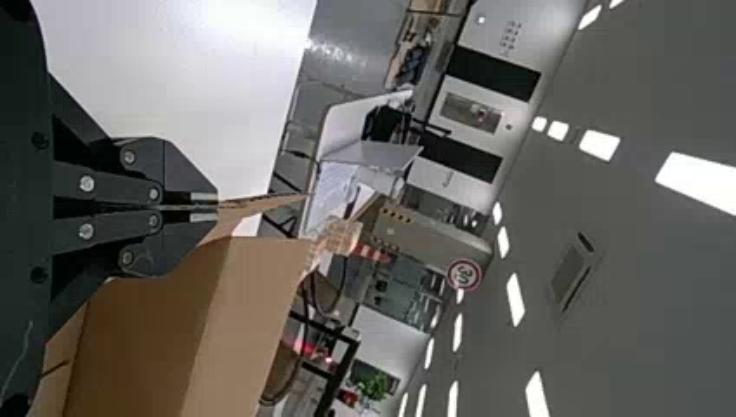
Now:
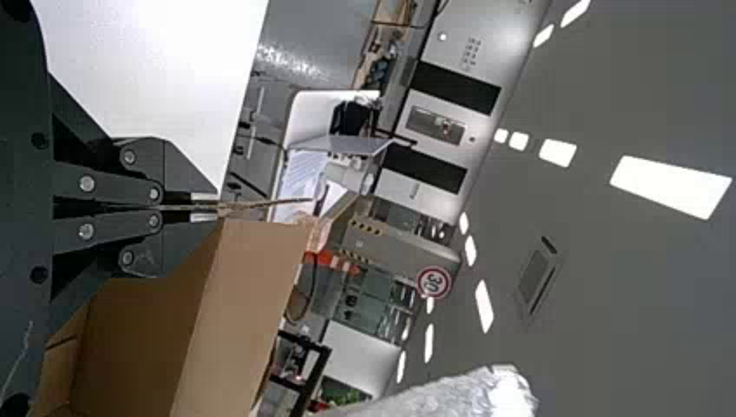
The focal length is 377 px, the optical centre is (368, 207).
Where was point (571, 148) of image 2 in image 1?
[615, 141]
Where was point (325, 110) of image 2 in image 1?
[357, 119]
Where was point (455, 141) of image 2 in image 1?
[491, 129]
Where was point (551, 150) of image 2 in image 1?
[592, 141]
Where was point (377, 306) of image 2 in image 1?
[407, 292]
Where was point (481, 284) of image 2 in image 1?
[513, 277]
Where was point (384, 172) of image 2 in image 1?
[417, 160]
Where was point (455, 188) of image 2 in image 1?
[489, 177]
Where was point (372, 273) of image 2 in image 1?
[402, 260]
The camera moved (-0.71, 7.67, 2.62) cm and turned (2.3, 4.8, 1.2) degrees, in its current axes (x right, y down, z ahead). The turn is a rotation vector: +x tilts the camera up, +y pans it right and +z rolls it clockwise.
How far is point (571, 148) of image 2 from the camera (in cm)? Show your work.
In image 1: (615, 141)
Lens distortion: small
Without the rotation = (615, 141) rotated by (-2.3, -4.8, -1.2) degrees = (570, 155)
Disparity in y = 155 - 148 = 7 px, too small to triangulate
Depth: about 454.6 cm
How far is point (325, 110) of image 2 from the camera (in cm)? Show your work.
In image 1: (357, 119)
Lens distortion: small
Without the rotation = (357, 119) rotated by (-2.3, -4.8, -1.2) degrees = (324, 135)
Disparity in y = 135 - 110 = 25 px
Pixels from centre = 135 - 207 = -72 px
Depth = (focal length * move down - pixels from centre * move ahead) / disparity = (377 * 7.67 - (-72) * 2.62) / 25 = (2891.59 - (-188.64)) / 25 = 3080.23 / 25 = 123.2 cm
